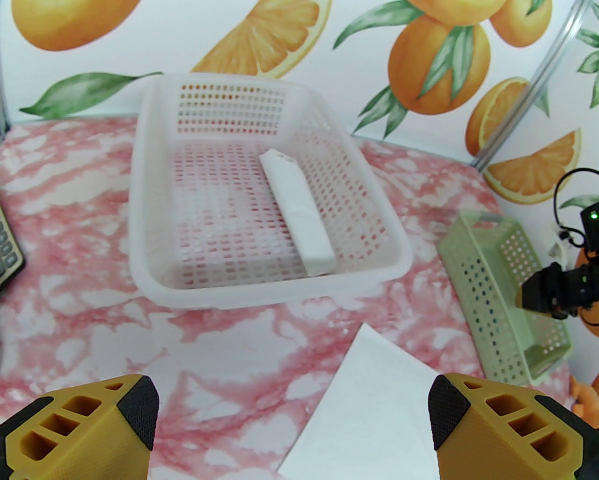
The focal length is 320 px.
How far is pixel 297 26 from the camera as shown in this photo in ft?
1.398

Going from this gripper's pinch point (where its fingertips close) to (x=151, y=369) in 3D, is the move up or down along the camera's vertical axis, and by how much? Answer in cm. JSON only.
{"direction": "down", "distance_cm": 7.6}

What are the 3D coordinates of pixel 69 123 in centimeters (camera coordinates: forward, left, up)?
(41.1, 38.7, 20.5)

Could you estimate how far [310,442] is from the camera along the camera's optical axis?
0.264m

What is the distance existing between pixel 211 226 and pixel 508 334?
1.351ft

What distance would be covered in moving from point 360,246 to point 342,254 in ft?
0.105

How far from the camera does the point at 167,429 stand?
23.3cm

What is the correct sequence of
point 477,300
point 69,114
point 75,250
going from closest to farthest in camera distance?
point 75,250, point 477,300, point 69,114

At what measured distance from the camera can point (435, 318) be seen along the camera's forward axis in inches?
15.83

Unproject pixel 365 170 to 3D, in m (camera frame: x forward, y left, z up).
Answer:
(0.362, -0.087, 0.084)

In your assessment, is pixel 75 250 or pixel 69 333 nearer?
pixel 69 333

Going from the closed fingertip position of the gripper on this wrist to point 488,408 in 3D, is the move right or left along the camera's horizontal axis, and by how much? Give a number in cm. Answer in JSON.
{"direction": "right", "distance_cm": 5.8}

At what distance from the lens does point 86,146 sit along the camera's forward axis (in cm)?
39.2

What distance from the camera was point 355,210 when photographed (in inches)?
14.53

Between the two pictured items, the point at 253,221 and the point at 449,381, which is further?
the point at 253,221

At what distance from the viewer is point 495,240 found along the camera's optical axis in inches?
21.25

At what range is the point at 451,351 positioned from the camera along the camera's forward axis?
376mm

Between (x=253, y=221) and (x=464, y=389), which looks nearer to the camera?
(x=464, y=389)

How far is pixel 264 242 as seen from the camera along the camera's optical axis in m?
0.383

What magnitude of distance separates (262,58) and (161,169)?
26.5cm

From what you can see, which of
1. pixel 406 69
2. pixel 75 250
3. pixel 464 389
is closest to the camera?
pixel 464 389

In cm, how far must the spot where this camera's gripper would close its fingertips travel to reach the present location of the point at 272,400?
22.1

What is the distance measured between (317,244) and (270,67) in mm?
330

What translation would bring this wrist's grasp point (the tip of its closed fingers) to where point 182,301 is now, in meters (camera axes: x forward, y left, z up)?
(0.119, 0.072, 0.004)

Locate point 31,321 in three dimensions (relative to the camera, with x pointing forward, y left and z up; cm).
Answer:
(23.5, 27.8, -8.5)

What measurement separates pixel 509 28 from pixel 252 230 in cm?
69.1

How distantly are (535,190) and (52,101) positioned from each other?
110.1 cm
